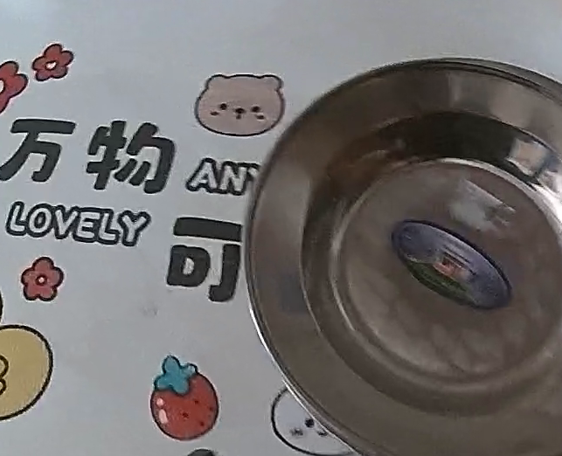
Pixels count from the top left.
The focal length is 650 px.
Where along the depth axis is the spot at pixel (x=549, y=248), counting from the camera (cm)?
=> 24.5 centimeters
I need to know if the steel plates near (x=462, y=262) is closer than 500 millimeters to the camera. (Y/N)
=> Y
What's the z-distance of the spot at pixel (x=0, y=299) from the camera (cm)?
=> 26.0 centimeters
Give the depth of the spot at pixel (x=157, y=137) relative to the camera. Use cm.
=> 28.4 centimeters
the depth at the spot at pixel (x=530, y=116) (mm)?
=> 247 millimeters
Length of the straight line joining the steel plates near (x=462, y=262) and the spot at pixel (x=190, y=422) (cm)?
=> 12.2 centimeters
